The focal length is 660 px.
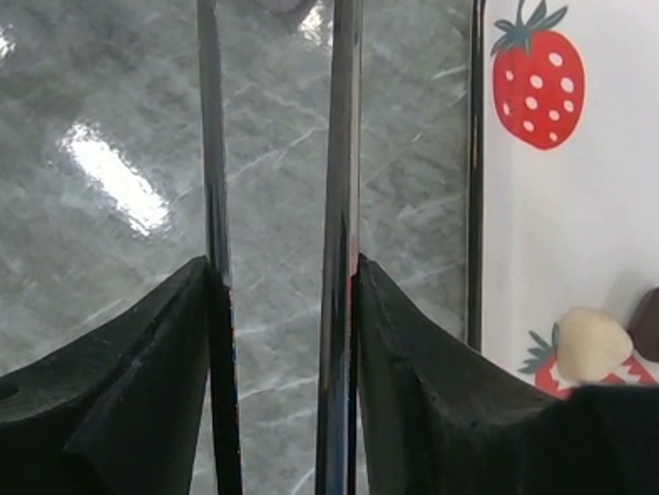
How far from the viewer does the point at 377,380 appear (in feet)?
0.322

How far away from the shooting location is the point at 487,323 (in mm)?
296

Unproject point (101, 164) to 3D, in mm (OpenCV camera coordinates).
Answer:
(-102, -37, 287)

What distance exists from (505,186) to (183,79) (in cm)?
15.0

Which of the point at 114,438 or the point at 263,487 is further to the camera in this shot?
the point at 263,487

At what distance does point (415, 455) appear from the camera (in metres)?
0.067

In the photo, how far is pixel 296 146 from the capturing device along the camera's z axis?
11.39 inches

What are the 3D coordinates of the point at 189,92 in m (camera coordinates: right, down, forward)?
(-0.062, -0.068, 0.284)

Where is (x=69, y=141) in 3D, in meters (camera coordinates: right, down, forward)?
(-0.116, -0.047, 0.285)

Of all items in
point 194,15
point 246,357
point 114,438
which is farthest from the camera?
point 246,357

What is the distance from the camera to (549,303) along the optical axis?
11.85 inches

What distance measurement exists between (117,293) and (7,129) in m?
0.088

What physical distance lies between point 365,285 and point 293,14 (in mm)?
190

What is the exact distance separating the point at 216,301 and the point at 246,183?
0.495ft

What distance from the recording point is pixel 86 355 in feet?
0.296

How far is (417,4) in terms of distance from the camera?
28.1cm

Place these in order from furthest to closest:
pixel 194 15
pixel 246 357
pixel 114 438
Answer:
1. pixel 246 357
2. pixel 194 15
3. pixel 114 438

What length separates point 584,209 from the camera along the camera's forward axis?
0.295 m

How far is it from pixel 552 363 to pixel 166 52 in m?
0.222

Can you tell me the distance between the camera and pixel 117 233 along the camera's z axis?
0.960 feet

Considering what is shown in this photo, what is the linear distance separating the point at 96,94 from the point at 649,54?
0.244m

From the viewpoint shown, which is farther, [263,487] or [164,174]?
[263,487]

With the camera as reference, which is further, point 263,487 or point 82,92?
point 263,487
